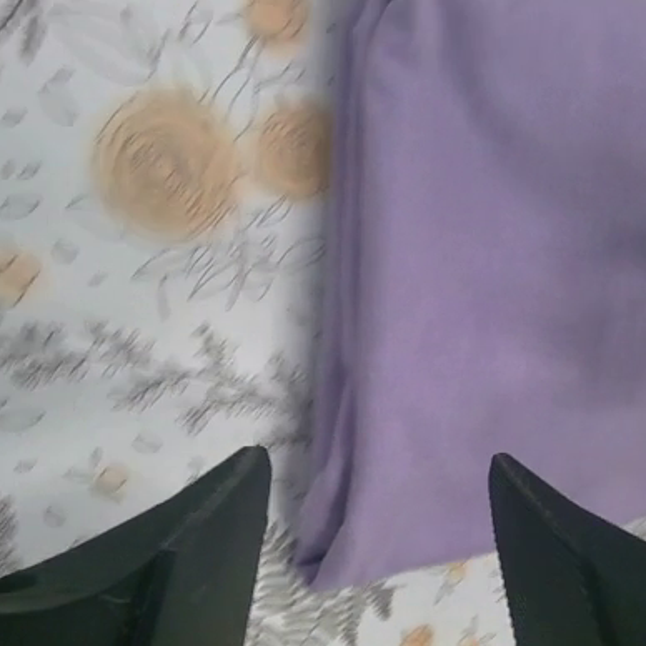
<question>Follow the gripper's pointing line: does it get within 30 mm of the purple cloth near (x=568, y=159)?
(a) No (b) Yes</question>
<answer>a</answer>
<question>If the gripper moves 80 mm in the direction it points, is it still short of the purple cloth, or not?
(a) Yes (b) No</question>
<answer>a</answer>
